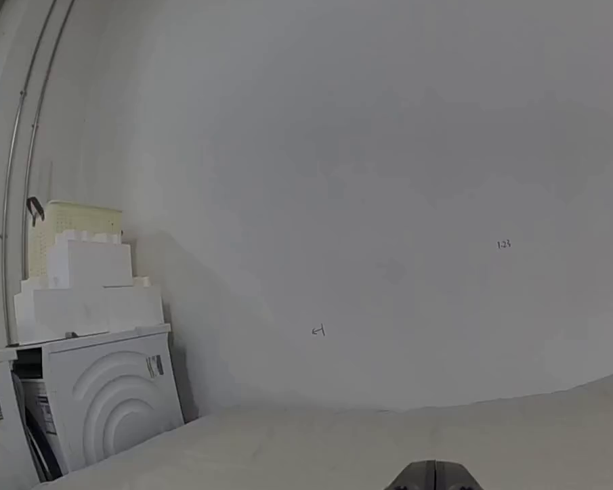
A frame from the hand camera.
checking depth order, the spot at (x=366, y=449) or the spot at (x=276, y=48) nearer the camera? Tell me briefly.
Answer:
Pretty sure it's the spot at (x=366, y=449).
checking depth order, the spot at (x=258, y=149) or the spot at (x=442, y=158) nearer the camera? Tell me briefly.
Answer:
Pretty sure it's the spot at (x=442, y=158).
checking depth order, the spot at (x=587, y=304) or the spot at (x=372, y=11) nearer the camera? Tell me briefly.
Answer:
Pretty sure it's the spot at (x=587, y=304).
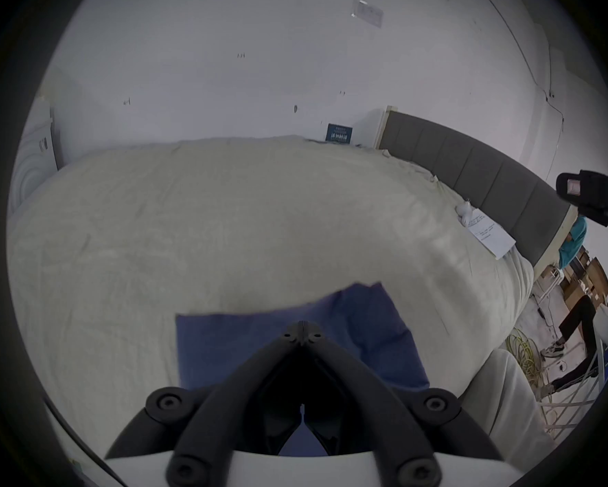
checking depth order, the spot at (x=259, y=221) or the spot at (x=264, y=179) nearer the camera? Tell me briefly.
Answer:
Pretty sure it's the spot at (x=259, y=221).
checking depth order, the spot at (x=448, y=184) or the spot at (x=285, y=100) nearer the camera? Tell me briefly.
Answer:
Pretty sure it's the spot at (x=448, y=184).
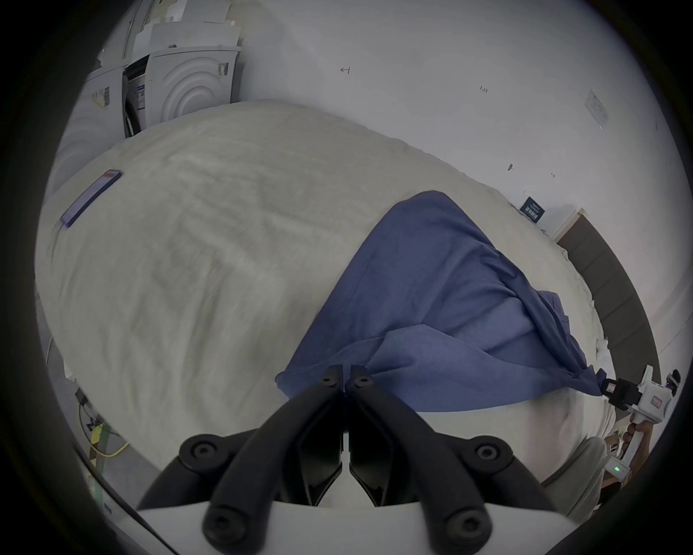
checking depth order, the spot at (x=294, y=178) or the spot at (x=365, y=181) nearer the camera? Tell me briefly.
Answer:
Pretty sure it's the spot at (x=294, y=178).
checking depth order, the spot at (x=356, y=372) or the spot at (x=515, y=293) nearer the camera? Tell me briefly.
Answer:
Pretty sure it's the spot at (x=356, y=372).
